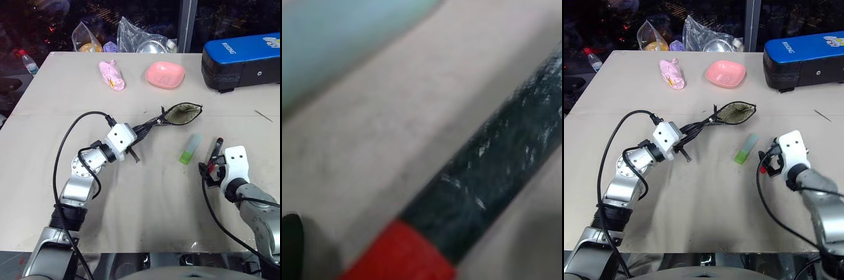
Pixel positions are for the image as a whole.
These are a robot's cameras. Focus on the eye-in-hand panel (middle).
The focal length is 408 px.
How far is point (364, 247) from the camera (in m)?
0.10
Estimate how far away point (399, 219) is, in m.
0.09
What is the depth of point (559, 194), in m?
0.10
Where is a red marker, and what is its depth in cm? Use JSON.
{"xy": [483, 180], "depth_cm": 8.9}
